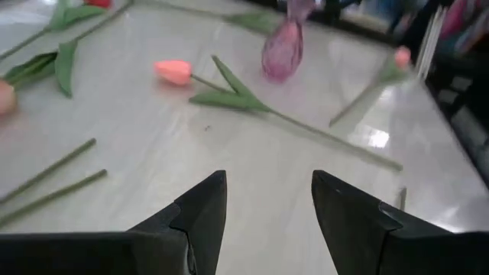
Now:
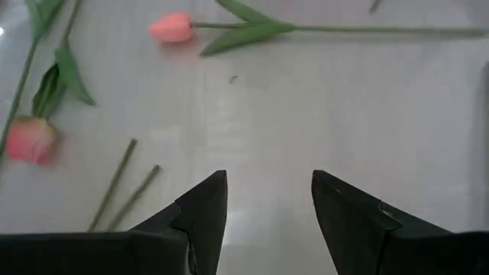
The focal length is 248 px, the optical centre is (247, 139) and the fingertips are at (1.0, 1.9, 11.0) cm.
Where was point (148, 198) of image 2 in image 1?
[78, 197]
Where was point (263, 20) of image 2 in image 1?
[248, 94]
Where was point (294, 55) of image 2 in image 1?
[264, 129]
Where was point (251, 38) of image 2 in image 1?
[235, 104]
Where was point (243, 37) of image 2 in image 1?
[228, 100]
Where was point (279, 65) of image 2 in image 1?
[249, 132]
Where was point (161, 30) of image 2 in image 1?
[164, 69]
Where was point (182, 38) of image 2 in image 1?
[179, 82]
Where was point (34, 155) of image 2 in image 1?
out of view
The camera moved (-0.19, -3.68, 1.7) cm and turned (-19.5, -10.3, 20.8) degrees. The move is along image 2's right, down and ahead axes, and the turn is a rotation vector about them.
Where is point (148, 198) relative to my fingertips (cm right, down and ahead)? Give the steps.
In image 1: (78, 197)
Lens distortion: small
Without the rotation = (78, 197) rotated by (19.5, 10.3, -20.8) degrees = (155, 153)
Parallax in y = 153 - 198 = -45 px
Pixels from centre = 153 - 139 = 14 px
Depth = (focal length * move down - pixels from centre * move ahead) / parallax = (248 * (-3.68) - 14 * 1.7) / (-45) = (-912.64 - 23.8) / (-45) = -936.44 / (-45) = 20.8 cm
Right of the camera = (x - centre x) * depth / focal length = (148 - 247) * 20.8 / 248 = -8.3 cm
Down from the camera = (y - centre y) * depth / focal length = (198 - 139) * 20.8 / 248 = 4.9 cm
Offset = (right, down, depth) - fingertips = (-8.3, 4.9, 20.8) - (1.0, 1.9, 11.0) = (-9.3, 3.0, 9.8) cm
Between the fingers? no
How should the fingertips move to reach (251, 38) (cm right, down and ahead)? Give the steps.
In image 1: (235, 104)
Lens distortion: small
Without the rotation = (235, 104) rotated by (19.5, 10.3, -20.8) degrees = (251, 10)
Parallax in y = 10 - 38 = -28 px
Pixels from centre = 10 - 139 = -129 px
Depth = (focal length * move down - pixels from centre * move ahead) / parallax = (248 * (-3.68) - (-129) * 1.7) / (-28) = (-912.64 - (-219.3)) / (-28) = -693.34 / (-28) = 24.8 cm
Right of the camera = (x - centre x) * depth / focal length = (251 - 247) * 24.8 / 248 = 0.4 cm
Down from the camera = (y - centre y) * depth / focal length = (38 - 139) * 24.8 / 248 = -10.1 cm
Offset = (right, down, depth) - fingertips = (0.4, -10.1, 24.8) - (1.0, 1.9, 11.0) = (-0.6, -12.0, 13.8) cm
Between the fingers? no
